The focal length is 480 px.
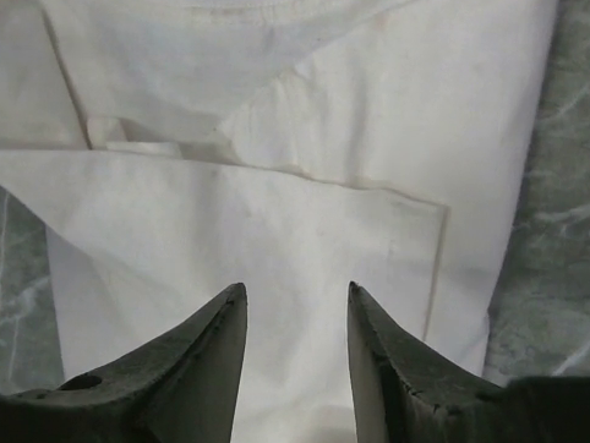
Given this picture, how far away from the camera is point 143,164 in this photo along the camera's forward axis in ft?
0.681

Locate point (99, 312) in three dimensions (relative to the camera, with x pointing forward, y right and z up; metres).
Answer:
(0.272, -0.109, -0.051)

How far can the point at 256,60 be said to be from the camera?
0.199 meters

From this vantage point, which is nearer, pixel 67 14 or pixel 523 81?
pixel 523 81

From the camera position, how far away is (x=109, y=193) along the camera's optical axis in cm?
21.1

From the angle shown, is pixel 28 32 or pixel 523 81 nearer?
pixel 523 81

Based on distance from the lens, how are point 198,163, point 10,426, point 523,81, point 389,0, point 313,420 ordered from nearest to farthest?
point 10,426, point 523,81, point 389,0, point 198,163, point 313,420

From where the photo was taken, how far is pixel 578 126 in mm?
159

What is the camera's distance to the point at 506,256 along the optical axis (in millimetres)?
180

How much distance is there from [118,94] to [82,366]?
165 millimetres

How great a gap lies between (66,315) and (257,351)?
12.9 cm

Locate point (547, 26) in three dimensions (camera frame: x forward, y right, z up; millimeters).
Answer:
(148, 79, 61)

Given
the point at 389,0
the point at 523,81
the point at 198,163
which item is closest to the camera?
the point at 523,81

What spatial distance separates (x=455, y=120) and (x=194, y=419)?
12.7 centimetres

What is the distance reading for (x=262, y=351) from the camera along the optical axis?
227mm

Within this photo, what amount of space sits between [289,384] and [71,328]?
0.144 meters

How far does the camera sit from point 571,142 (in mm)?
161

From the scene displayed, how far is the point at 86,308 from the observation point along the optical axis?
0.906 ft

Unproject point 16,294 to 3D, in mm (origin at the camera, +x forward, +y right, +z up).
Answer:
(320, -184, -48)

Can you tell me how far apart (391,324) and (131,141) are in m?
0.176

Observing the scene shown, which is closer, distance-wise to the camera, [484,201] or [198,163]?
[484,201]

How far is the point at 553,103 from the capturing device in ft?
0.528

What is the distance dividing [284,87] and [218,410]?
0.126 metres
